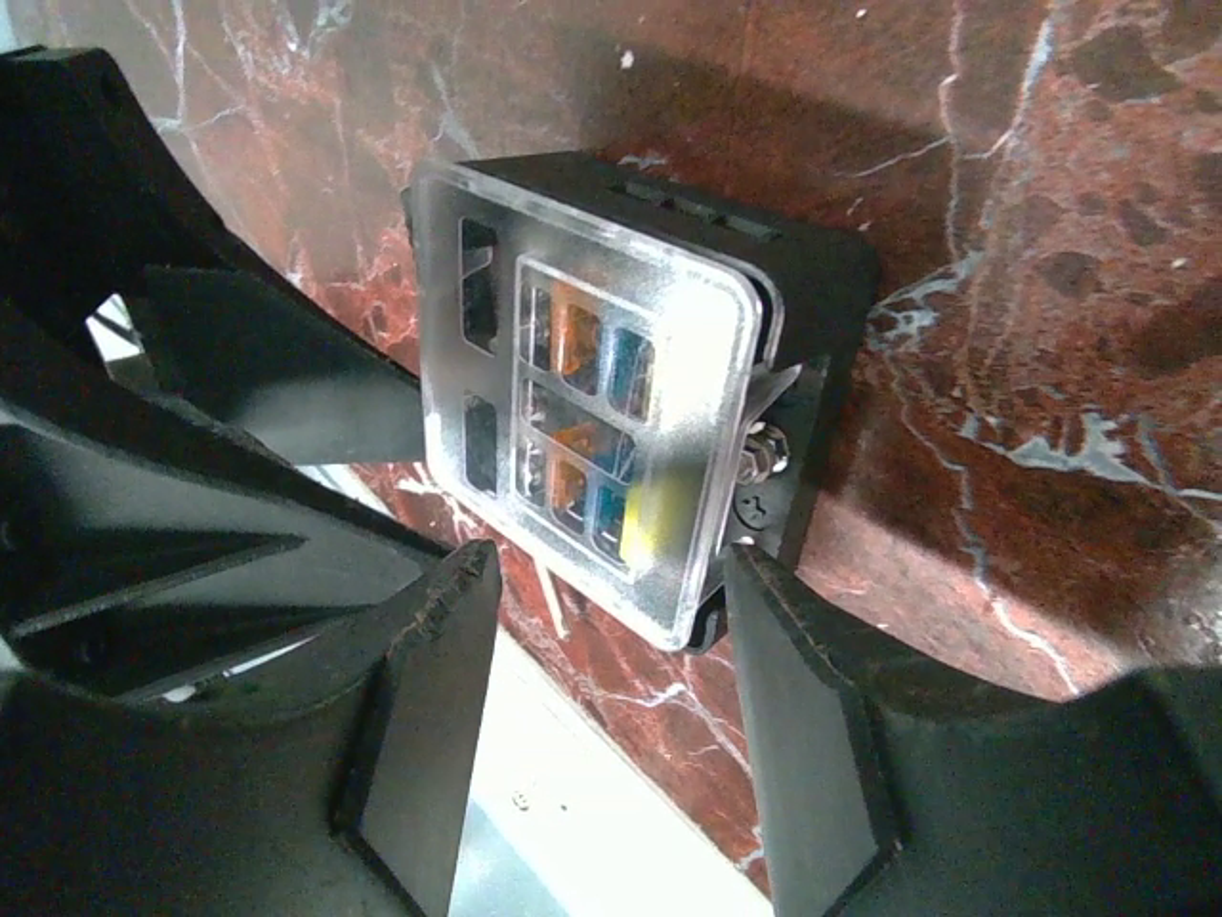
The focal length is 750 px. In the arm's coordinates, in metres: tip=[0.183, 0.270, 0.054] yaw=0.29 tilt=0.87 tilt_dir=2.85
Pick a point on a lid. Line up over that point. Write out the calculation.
Lid: pixel (602, 411)
Spot straight below the gripper: (624, 536)
Gap right in the picture ~ -0.006 m
Gap up in the picture ~ 0.027 m
Picture right, in the arm's axes = (cos(yaw), sin(yaw)) = (cos(0.29), sin(0.29)) = (0.958, 0.286)
Picture up, in the arm's axes = (-sin(yaw), cos(yaw)) = (-0.286, 0.958)
Move = gap right * picture right + gap up * picture up = -0.006 * (0.958, 0.286) + 0.027 * (-0.286, 0.958) = (-0.013, 0.024) m
New position = tip + move = (0.183, 0.270) + (-0.013, 0.024) = (0.170, 0.294) m
Distance to move = sqrt((-0.013)**2 + 0.024**2) = 0.027 m
Lined up already (within 0.02 m)? 0.027 >= 0.02, so no
